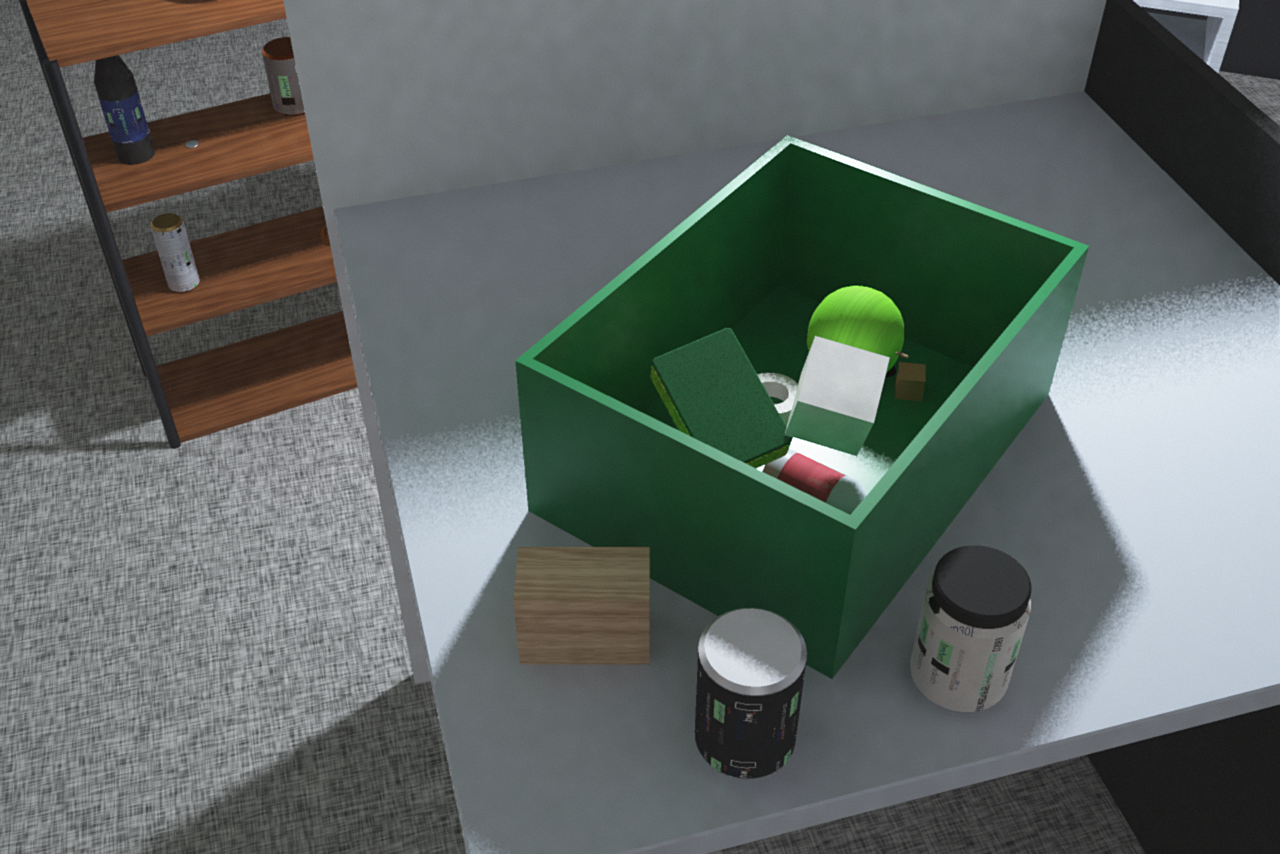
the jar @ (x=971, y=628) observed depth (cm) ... 97
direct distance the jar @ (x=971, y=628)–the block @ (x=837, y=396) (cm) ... 20
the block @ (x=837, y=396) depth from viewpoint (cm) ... 104
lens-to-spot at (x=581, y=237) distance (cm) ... 147
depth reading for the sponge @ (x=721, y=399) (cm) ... 110
